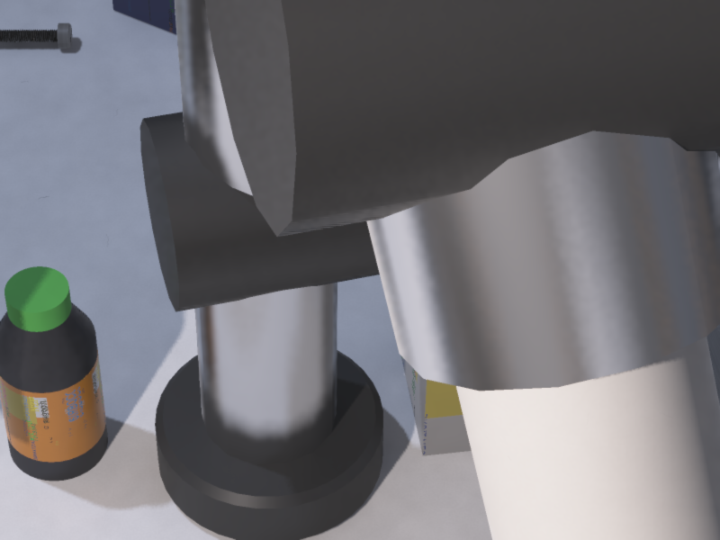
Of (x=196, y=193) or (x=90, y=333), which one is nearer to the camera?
(x=196, y=193)

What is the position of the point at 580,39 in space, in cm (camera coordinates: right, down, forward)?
(3.5, -3.7, 33.4)

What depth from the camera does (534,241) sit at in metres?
0.353

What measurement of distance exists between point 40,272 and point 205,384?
94mm

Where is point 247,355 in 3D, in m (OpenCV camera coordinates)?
(-0.051, 0.039, 0.947)

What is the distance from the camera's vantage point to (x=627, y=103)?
1.127ft

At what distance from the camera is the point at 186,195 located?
871 mm

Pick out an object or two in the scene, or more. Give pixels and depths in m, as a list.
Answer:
- bottle (49, 379): 0.983 m

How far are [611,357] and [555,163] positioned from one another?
0.121 ft

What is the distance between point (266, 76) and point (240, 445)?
26.03 inches

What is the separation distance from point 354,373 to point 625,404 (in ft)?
2.202

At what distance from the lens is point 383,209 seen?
357 mm

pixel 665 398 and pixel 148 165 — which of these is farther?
pixel 148 165

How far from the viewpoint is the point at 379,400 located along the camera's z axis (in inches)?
40.70

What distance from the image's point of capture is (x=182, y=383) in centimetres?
103.6

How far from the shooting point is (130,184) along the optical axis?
1187 mm

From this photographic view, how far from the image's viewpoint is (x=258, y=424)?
38.58 inches
